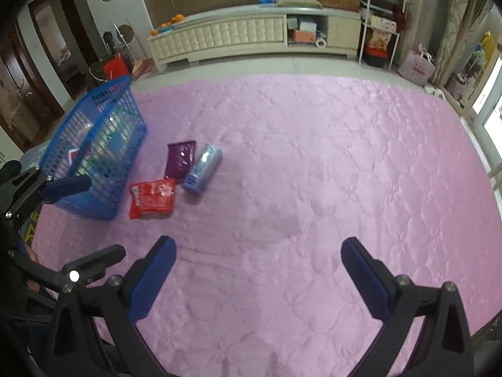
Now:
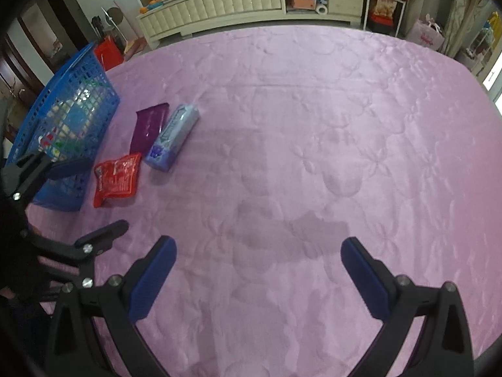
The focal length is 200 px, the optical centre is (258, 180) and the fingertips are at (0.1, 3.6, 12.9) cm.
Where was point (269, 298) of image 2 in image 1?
[275, 288]
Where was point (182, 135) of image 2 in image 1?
[210, 169]
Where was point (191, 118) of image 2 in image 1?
[216, 156]
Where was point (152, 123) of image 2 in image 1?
[184, 157]
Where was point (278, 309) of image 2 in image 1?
[281, 298]
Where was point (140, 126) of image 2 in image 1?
[173, 157]
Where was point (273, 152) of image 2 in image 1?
[277, 185]
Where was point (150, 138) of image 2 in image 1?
[184, 168]
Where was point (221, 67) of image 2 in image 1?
[236, 113]
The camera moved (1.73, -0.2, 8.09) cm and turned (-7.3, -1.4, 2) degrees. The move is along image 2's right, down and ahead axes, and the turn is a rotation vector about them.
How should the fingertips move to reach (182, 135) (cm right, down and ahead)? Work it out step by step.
Same point in image 1: (210, 169)
Lens distortion: too large to triangulate
Depth: about 19.6 cm
Right of the camera: about -8.0 cm
Down from the camera: about -4.7 cm
From the fingertips = (right, down, depth) - fingertips = (-8.0, -4.7, 19.6) - (0.1, 3.6, 12.9) = (-8.1, -8.3, 6.7) cm
Between the fingers? no
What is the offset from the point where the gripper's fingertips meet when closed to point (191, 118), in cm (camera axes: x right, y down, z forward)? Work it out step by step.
Same point in image 1: (216, 156)
Lens distortion: too large to triangulate
Depth: about 20.0 cm
Right of the camera: about -7.3 cm
Down from the camera: about -6.8 cm
From the fingertips = (right, down, depth) - fingertips = (-7.3, -6.8, 20.0) - (0.1, 3.6, 12.9) = (-7.4, -10.4, 7.1) cm
Between the fingers? no
